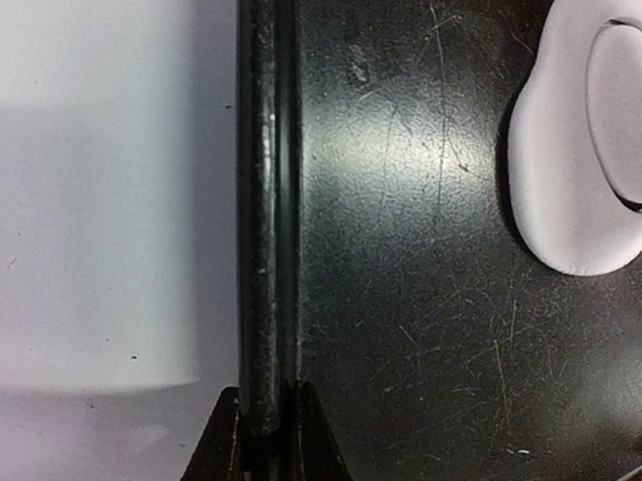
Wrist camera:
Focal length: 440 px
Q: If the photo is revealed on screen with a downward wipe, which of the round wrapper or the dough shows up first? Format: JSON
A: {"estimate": "the round wrapper"}
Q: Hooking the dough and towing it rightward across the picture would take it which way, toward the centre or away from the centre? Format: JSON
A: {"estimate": "away from the centre"}
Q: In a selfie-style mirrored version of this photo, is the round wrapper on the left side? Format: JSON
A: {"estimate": "yes"}
